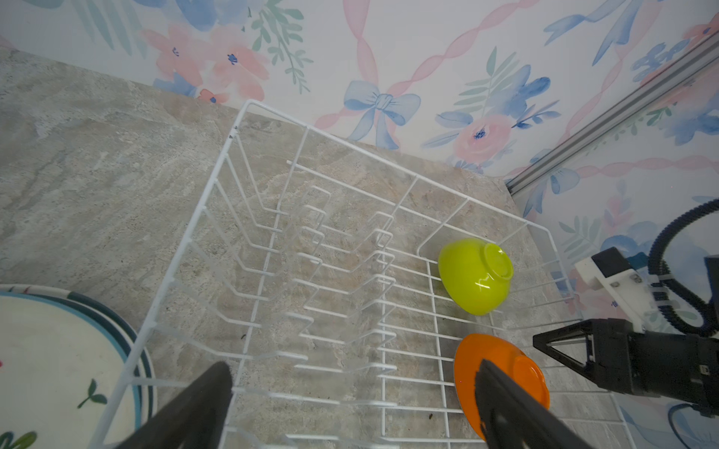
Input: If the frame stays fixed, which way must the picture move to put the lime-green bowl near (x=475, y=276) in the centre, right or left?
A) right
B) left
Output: B
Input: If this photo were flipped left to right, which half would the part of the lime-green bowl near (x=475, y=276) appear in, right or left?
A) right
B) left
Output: B
